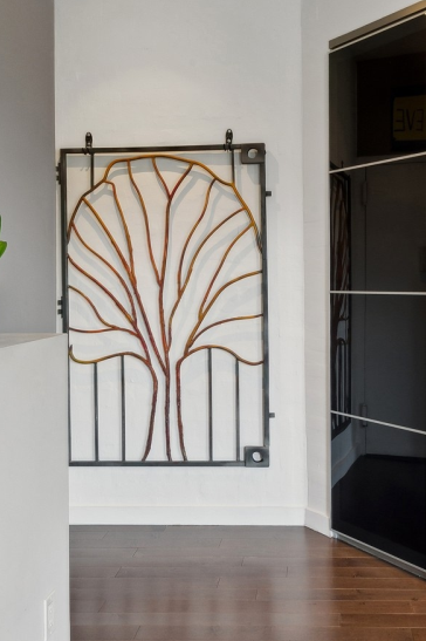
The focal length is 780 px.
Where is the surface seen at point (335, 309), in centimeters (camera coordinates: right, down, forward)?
(54, -5, 339)

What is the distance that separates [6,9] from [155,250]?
1670mm

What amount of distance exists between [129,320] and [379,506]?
56.0 inches

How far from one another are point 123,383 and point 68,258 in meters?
0.64

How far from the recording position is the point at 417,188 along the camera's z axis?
2.87m

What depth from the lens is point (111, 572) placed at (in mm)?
3090

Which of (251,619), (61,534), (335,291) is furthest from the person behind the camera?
(335,291)

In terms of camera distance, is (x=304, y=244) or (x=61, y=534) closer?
(x=61, y=534)

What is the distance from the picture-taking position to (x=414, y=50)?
9.38ft

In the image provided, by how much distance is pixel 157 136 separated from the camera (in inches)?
144

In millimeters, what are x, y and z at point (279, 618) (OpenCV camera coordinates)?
(222, 990, 2606)

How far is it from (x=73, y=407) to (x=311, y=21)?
2.10 metres

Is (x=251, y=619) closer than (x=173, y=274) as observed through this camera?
Yes

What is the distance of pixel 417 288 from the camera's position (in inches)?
114

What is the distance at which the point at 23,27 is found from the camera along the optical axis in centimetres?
222

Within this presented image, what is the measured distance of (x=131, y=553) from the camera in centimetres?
330

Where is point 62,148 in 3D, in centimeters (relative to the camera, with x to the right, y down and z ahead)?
(-70, -81, 369)

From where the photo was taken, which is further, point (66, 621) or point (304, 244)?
point (304, 244)

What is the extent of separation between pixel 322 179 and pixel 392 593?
1.75 m

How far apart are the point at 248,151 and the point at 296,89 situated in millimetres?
375

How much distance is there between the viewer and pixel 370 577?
2.95 metres

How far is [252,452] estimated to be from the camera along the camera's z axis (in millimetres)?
3624

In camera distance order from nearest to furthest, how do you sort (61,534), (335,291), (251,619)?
(61,534), (251,619), (335,291)
